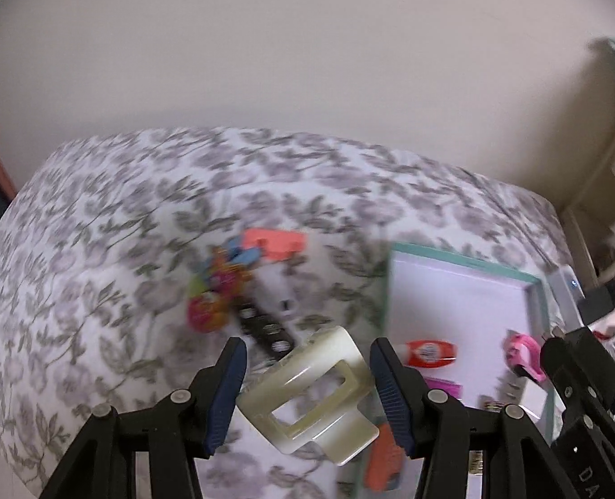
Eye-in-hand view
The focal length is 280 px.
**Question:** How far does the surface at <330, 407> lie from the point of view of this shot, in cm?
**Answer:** 11

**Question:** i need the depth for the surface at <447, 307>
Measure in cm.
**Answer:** 28

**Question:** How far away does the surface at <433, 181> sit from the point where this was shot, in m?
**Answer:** 0.40

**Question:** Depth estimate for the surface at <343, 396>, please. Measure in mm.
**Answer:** 109

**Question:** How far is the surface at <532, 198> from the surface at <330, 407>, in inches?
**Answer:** 22

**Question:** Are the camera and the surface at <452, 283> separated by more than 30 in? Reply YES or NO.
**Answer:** NO.

